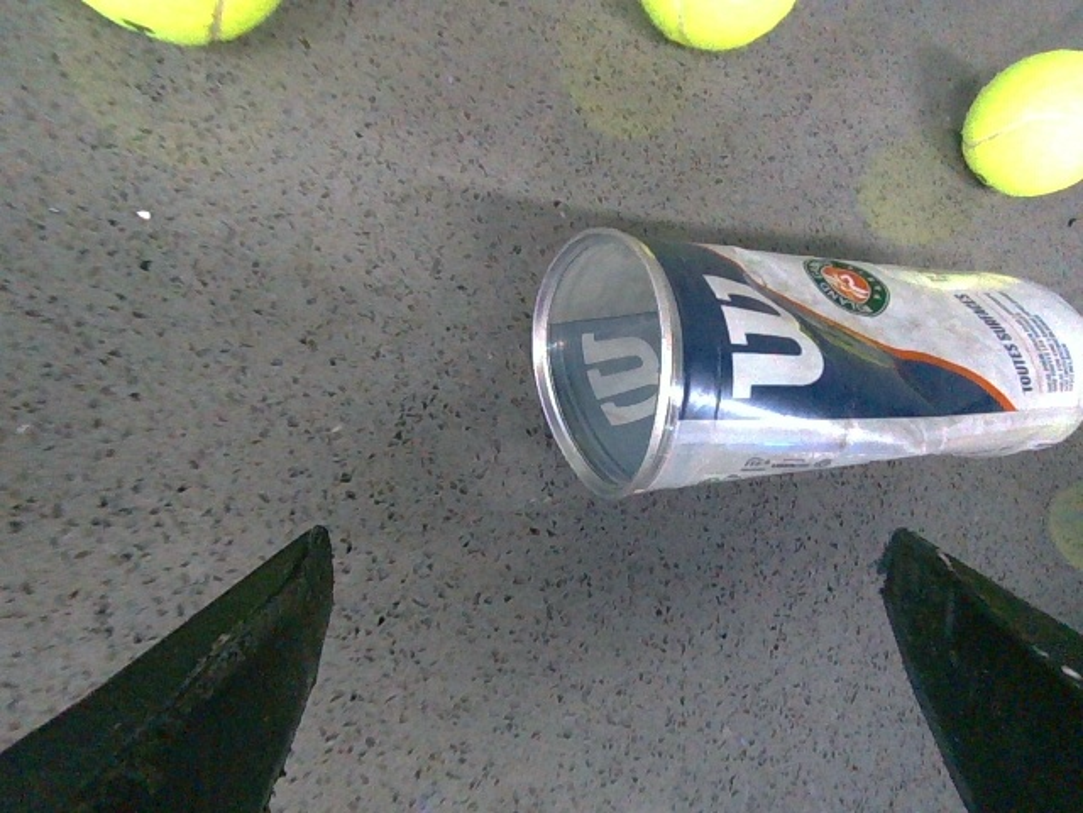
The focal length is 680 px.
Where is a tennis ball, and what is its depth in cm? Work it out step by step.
Pixel: (1024, 119)
Opposite edges: (1022, 60), (1022, 195)
Apparent span = 195 − 60 = 135 px
Real span ≈ 6.4 cm
Distance from the camera = focal length × real span / apparent span = 680 × 6.4 / 135 = 32.2 cm
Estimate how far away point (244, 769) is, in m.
0.08
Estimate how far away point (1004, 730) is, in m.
0.08
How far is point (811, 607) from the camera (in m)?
0.25
